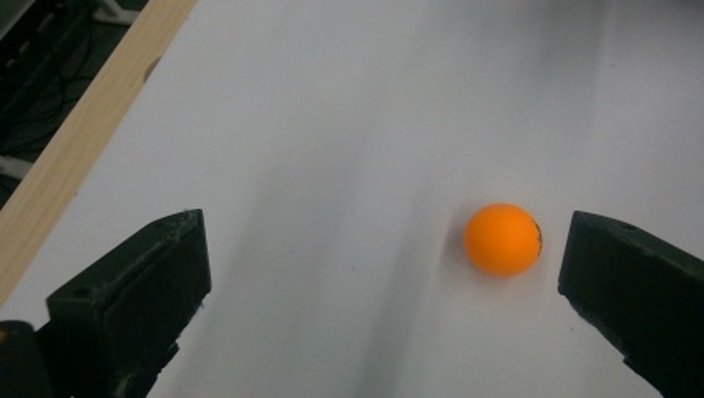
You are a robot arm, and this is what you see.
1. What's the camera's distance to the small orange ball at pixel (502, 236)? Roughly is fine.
19 cm
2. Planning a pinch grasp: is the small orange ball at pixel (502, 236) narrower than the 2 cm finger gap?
no
